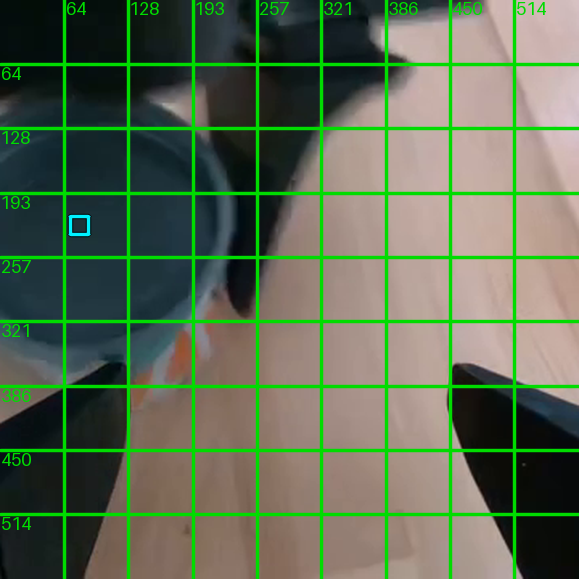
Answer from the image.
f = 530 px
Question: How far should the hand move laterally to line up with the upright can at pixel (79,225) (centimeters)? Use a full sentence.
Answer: Taken left-right from the claw, the upright can at pixel (79,225) is located 4.8cm to the left.

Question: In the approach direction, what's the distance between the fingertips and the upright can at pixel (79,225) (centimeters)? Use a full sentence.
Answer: Along where the gripper points, the separation between its tips and the upright can at pixel (79,225) is 1.8cm.

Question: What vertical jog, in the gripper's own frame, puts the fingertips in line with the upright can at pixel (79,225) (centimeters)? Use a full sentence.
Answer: Seen from the wrist camera, the upright can at pixel (79,225) sits off the gripper axis vertically, at 2.9cm up.

